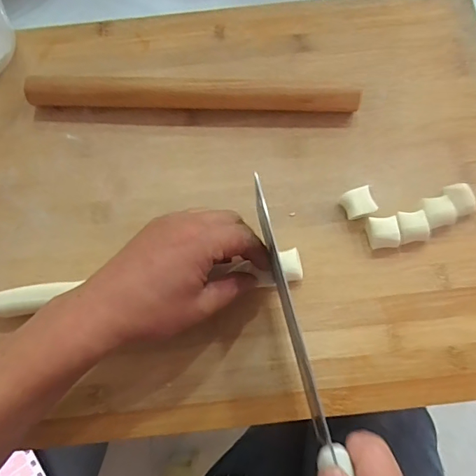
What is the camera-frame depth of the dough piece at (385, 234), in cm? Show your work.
Opposite edges: (366, 232), (400, 232)
True size across the view ≈ 2.8 cm
Size in pixels = 400 - 366 = 34 px
Focal length ≈ 430 px
Depth = focal length · true size / size in pixels = 430 · 2.8 / 34 = 35.4 cm
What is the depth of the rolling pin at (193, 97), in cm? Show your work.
Opposite edges: (24, 90), (361, 97)
True size across the view ≈ 30.8 cm
Size in pixels = √((361 - 24)² + (97 - 90)²) = 337 px
Depth = focal length · true size / size in pixels = 430 · 30.8 / 337 = 39.3 cm
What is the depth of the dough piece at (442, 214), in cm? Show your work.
Opposite edges: (436, 197), (444, 226)
True size across the view ≈ 2.5 cm
Size in pixels = √((444 - 436)² + (226 - 197)²) = 30 px
Depth = focal length · true size / size in pixels = 430 · 2.5 / 30 = 35.8 cm
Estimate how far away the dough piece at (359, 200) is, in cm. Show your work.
Opposite edges: (339, 205), (370, 191)
True size across the view ≈ 2.8 cm
Size in pixels = √((370 - 339)² + (205 - 191)²) = 34 px
Depth = focal length · true size / size in pixels = 430 · 2.8 / 34 = 35.4 cm
